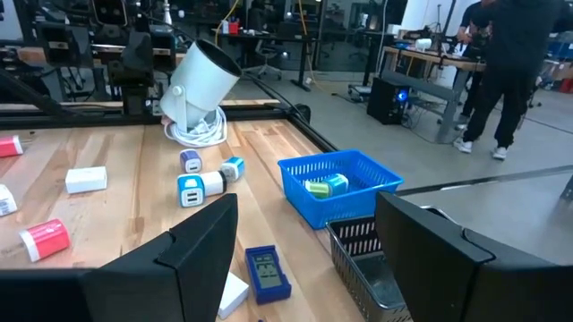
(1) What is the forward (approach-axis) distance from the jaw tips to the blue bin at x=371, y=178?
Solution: ~12.9 inches
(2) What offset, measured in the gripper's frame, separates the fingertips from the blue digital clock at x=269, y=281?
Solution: left by 1.0 inches / down by 6.5 inches / forward by 5.5 inches
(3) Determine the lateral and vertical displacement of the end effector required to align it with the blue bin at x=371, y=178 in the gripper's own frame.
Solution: right by 4.9 inches / down by 5.3 inches
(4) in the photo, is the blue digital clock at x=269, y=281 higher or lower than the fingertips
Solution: lower
